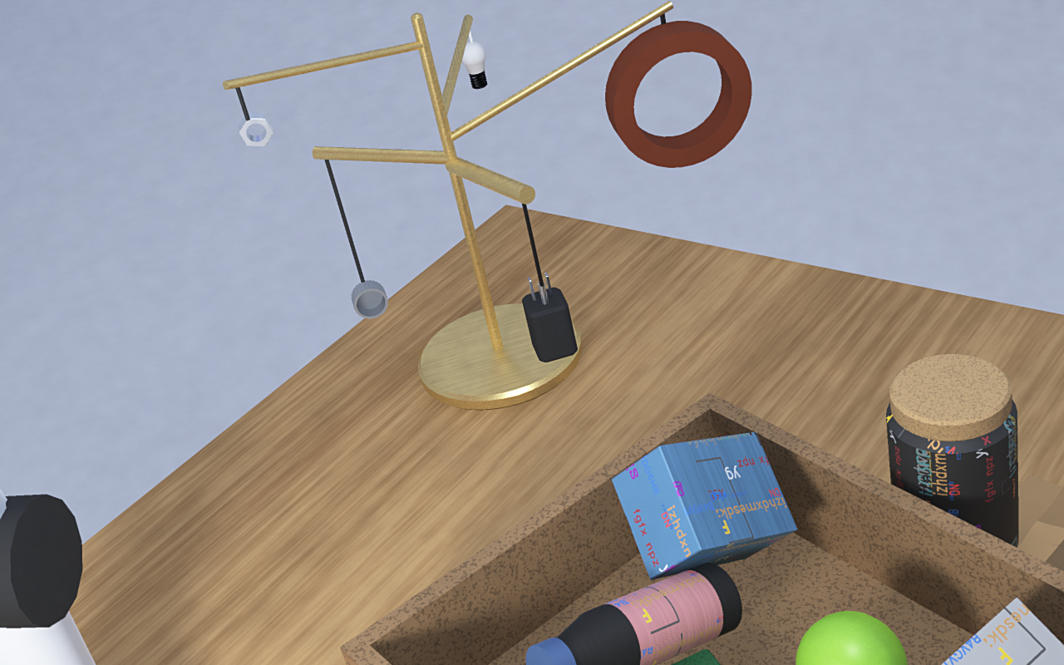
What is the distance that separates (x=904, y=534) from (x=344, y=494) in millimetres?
422

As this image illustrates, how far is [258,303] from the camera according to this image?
8.444 ft

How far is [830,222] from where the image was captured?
2.435m

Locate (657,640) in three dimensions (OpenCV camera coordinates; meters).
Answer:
(0.069, 0.170, 0.809)

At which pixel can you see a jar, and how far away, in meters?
(957, 440), 0.836 meters

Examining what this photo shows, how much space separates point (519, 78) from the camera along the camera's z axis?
10.419 ft

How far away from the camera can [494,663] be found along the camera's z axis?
906mm

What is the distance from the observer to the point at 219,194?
2976 millimetres

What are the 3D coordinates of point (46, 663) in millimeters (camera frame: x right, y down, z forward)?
(-271, 185, 819)

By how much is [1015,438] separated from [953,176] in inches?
67.60

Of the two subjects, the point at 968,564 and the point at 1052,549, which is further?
the point at 1052,549

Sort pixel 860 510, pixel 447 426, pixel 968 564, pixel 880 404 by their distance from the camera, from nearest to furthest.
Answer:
1. pixel 968 564
2. pixel 860 510
3. pixel 880 404
4. pixel 447 426

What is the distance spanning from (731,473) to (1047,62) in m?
2.165

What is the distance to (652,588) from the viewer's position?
2.732 ft

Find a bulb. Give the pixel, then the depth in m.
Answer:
(475, 64), 1.222 m

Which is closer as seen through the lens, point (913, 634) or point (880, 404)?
point (913, 634)

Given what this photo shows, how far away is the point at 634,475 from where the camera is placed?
2.820 ft

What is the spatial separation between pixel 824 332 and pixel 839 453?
148mm

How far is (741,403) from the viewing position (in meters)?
1.082
